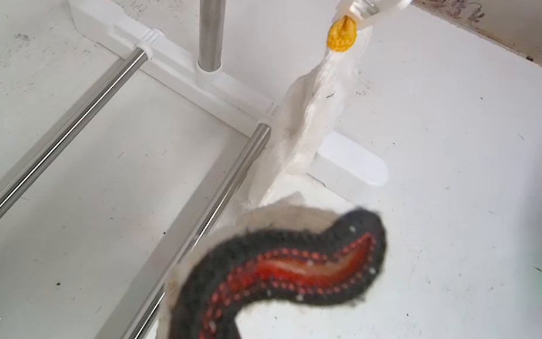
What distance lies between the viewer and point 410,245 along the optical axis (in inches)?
16.12

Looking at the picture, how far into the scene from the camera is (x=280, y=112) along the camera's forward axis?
28.5 cm

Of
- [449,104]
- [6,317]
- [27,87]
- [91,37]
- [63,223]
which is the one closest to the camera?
[6,317]

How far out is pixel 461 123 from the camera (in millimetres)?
479

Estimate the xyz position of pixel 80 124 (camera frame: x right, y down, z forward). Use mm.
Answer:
(-204, -45, 395)

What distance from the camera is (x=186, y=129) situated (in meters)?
0.414

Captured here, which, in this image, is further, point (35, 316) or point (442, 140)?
point (442, 140)

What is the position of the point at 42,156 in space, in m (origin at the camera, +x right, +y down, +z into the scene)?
(-0.232, -0.012, 0.372)

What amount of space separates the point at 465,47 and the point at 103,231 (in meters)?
0.478

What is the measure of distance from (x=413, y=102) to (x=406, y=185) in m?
0.102

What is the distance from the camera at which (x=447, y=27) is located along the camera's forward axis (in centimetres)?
54.1

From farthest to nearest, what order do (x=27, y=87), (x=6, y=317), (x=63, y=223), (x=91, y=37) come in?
(x=91, y=37)
(x=27, y=87)
(x=63, y=223)
(x=6, y=317)

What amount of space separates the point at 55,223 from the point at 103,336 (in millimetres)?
103

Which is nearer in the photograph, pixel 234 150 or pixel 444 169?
pixel 234 150

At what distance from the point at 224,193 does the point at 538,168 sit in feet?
1.094

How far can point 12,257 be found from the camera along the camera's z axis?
0.336 meters

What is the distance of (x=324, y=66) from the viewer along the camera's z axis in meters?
0.238

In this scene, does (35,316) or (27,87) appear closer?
(35,316)

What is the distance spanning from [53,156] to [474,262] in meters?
0.416

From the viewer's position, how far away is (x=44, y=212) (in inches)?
13.96

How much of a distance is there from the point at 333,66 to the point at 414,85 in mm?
285

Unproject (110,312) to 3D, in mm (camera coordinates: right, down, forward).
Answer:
(-137, 111, 336)

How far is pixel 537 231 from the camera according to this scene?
0.440 metres
